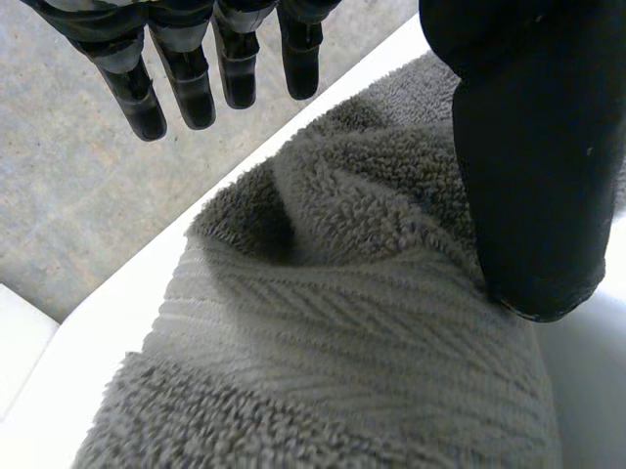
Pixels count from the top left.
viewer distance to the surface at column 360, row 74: 63.8 cm
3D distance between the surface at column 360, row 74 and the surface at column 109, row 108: 40.5 cm
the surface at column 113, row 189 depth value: 62.5 cm
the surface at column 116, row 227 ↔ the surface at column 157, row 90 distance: 23.5 cm
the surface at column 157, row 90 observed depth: 60.7 cm
